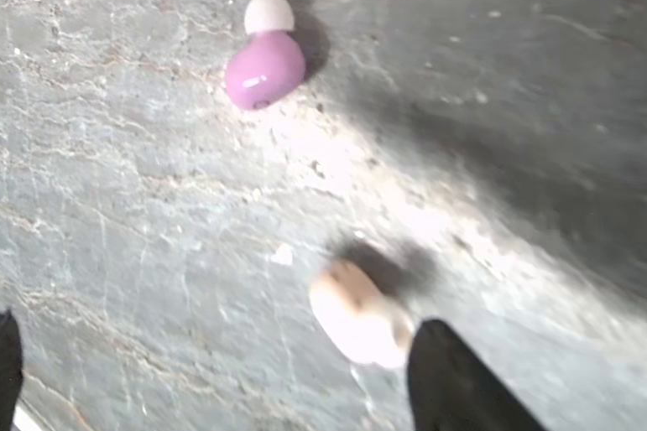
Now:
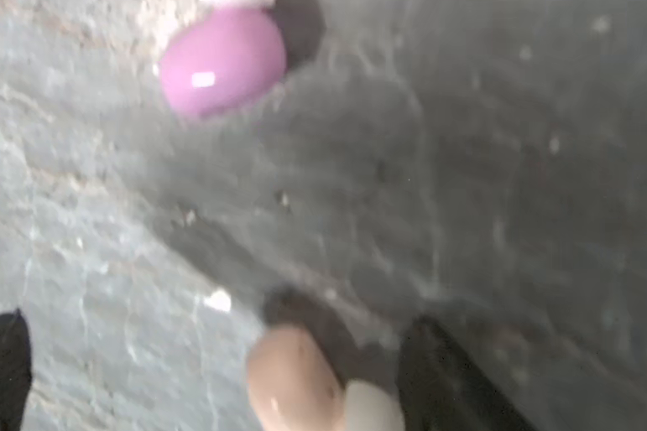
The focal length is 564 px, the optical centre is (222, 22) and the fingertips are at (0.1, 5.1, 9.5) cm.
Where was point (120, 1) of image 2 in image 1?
[196, 44]
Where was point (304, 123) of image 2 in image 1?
[325, 109]
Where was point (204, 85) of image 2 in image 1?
[251, 85]
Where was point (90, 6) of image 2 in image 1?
[176, 51]
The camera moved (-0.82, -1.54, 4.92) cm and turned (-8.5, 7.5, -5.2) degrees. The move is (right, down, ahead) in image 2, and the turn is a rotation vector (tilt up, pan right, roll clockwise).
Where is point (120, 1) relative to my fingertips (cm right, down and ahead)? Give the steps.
Same point in image 1: (196, 44)
Lens distortion: small
With the camera's turn undone = (196, 44) rotated by (8.5, -7.5, 5.2) degrees = (123, -46)
Parallax in y = -46 − 1 = -47 px
Pixels from centre = -46 − 22 = -68 px
Depth = (focal length × move down − pixels from centre × move ahead) / parallax = (564 × (-1.54) − (-68) × 4.92) / (-47) = (-868.56 − (-334.56)) / (-47) = -534 / (-47) = 11.4 cm
Right of the camera = (x − centre x) × depth / focal length = (120 − 222) × 11.4 / 564 = -2.1 cm
Down from the camera = (y − centre y) × depth / focal length = (1 − 22) × 11.4 / 564 = -0.4 cm
Offset = (right, down, depth) − fingertips = (-2.1, -0.4, 11.4) − (0.1, 5.1, 9.5) = (-2.2, -5.5, 1.9) cm
Between the fingers? no
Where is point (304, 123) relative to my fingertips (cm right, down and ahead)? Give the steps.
Same point in image 1: (325, 109)
Lens distortion: small
With the camera's turn undone = (325, 109) rotated by (8.5, -7.5, 5.2) degrees = (245, 29)
Parallax in y = 29 − 123 = -94 px
Pixels from centre = 29 − 22 = 7 px
Depth = (focal length × move down − pixels from centre × move ahead) / parallax = (564 × (-1.54) − 7 × 4.92) / (-94) = (-868.56 − 34.44) / (-94) = -903 / (-94) = 9.6 cm
Right of the camera = (x − centre x) × depth / focal length = (304 − 222) × 9.6 / 564 = 1.4 cm
Down from the camera = (y − centre y) × depth / focal length = (123 − 22) × 9.6 / 564 = 1.7 cm
Offset = (right, down, depth) − fingertips = (1.4, 1.7, 9.6) − (0.1, 5.1, 9.5) = (1.3, -3.4, 0.1) cm
Between the fingers? no
